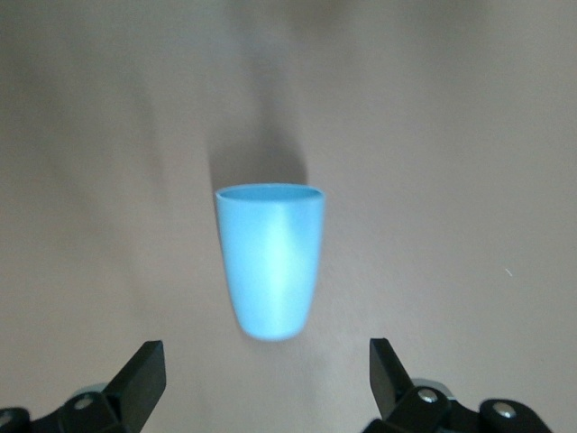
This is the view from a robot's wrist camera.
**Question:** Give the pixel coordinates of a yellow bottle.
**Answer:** no yellow bottle visible

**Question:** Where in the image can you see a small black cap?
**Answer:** no small black cap in this image

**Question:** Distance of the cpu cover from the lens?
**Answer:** no cpu cover in view

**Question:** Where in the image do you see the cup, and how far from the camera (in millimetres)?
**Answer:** (271, 262), 226mm

